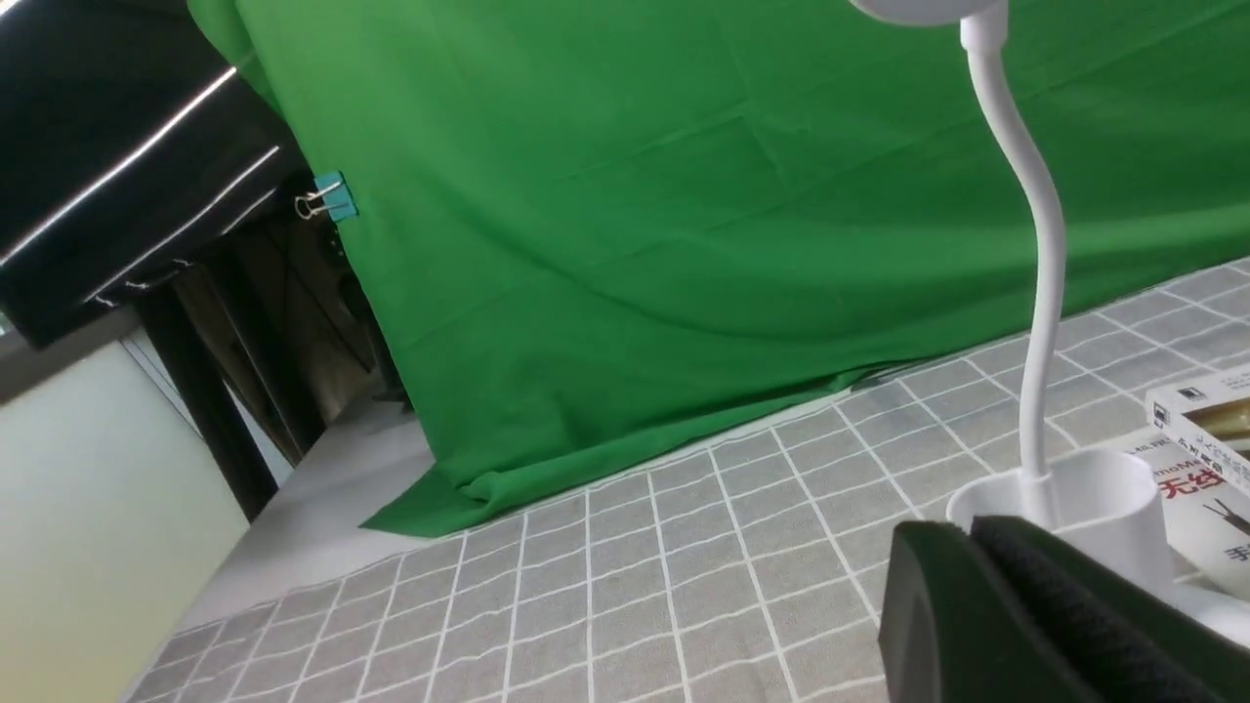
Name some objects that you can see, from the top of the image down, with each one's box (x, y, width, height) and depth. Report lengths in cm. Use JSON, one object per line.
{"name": "green cloth", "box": [191, 0, 1059, 535], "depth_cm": 64.5}
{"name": "white desk lamp", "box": [851, 0, 399, 646], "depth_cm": 32.2}
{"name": "blue binder clip", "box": [295, 171, 63, 52], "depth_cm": 66.2}
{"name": "white cardboard box", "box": [1146, 365, 104, 131], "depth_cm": 40.4}
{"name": "white cardboard box", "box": [1104, 429, 146, 171], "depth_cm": 39.0}

